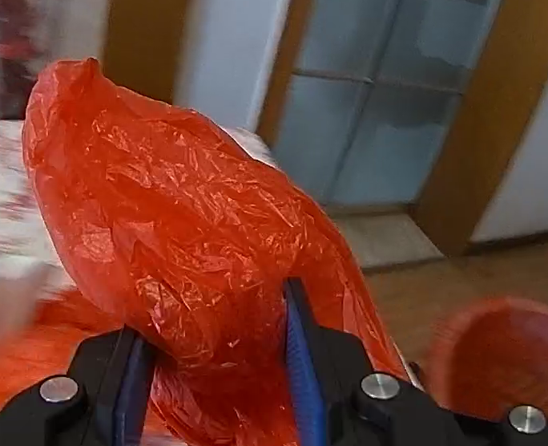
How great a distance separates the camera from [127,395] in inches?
3.19

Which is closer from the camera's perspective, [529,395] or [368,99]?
[529,395]

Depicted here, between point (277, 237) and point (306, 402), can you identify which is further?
point (277, 237)

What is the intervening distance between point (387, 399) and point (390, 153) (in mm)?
1801

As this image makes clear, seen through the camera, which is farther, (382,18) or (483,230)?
(483,230)

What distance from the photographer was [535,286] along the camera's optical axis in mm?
1889

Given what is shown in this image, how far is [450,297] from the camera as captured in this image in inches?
67.04

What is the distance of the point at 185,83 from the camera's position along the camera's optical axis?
983mm

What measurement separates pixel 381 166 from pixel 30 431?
1842 millimetres

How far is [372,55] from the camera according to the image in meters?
1.490

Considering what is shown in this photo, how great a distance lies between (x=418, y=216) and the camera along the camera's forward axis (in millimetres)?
2013

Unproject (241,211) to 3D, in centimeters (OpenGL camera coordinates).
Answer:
(-0.8, 0.3, -11.8)

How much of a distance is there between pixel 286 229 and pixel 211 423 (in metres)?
0.052

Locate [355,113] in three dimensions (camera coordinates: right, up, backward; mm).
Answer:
(277, 362, -1618)

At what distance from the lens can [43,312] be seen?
24.7 cm

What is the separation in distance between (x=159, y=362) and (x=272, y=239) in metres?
0.039

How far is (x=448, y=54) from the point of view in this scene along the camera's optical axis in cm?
161.0
